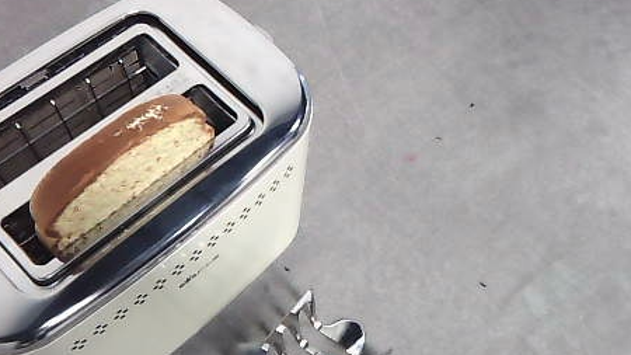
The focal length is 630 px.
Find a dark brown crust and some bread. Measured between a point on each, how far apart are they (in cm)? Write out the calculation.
Dark brown crust: pixel (93, 156), depth ≈ 30.4 cm
Bread: pixel (161, 138), depth ≈ 32.0 cm
Gap across the image ≈ 3.1 cm
Depth gap = 32.0 - 30.4 = 1.6 cm
Distance = √(gap across the image² + depth gap²) = √(3.1² + 1.6²) = 3.5 cm
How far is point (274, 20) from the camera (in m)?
0.653
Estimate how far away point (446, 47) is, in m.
0.652
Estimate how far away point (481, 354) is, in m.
0.515
